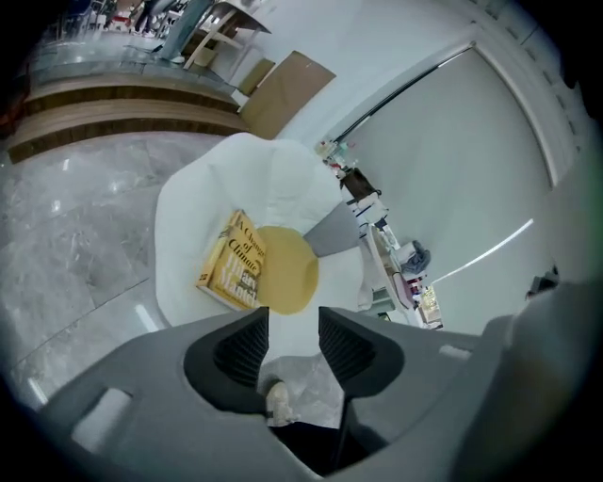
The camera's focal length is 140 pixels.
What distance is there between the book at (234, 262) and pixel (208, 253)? 0.059 m
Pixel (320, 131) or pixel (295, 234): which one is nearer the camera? Pixel (295, 234)
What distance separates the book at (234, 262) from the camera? 0.303 m
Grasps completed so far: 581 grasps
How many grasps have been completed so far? 581 grasps
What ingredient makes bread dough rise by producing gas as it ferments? Yeast
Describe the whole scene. A gripper with two dark ridged fingers points at a white surface with a wavy edge, on which a yellow book lies beside a flat yellow round shape and a grey piece. Around it are a shiny grey floor, brown steps, pale walls and a cluttered area to the right.
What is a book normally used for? A book is normally used for reading.
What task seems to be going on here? The gripper seems to be about to pick up the yellow book or to have just put it down.
